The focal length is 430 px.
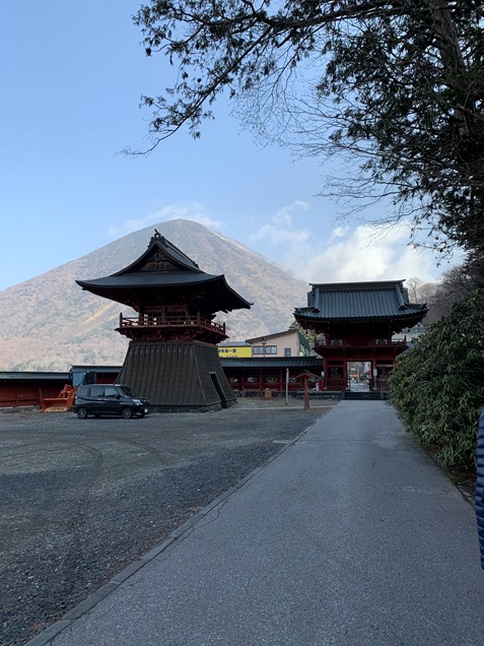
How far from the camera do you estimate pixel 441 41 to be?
15.9ft

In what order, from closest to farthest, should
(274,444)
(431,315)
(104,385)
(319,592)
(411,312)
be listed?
(319,592) → (274,444) → (104,385) → (411,312) → (431,315)

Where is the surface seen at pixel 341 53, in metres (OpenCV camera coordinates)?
(1.22, -3.30, 5.29)

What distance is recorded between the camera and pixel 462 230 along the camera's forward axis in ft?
19.8

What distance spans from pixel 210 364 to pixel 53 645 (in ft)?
79.1

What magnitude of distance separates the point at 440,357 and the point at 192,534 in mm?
4258

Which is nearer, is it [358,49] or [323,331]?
[358,49]

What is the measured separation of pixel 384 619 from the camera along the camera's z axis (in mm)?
2639

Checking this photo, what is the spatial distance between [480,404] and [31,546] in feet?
17.3

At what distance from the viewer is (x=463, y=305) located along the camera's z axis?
6051mm

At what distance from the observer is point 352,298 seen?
106ft

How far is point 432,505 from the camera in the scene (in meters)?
5.11

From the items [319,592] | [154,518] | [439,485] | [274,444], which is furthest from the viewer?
[274,444]

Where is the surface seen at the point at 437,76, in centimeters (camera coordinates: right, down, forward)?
(216, -271, 476)

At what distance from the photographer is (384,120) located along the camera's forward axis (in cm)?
492

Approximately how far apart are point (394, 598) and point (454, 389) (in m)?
3.33

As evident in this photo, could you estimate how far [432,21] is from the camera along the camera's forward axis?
15.9 feet

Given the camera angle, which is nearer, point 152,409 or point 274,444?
point 274,444

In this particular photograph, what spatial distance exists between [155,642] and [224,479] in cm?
447

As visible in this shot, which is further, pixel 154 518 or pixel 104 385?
pixel 104 385

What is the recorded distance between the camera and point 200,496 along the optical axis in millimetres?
5905

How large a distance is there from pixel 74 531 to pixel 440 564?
3602 mm

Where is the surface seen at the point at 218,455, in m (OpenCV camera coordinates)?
(-0.51, 2.86, 9.30)
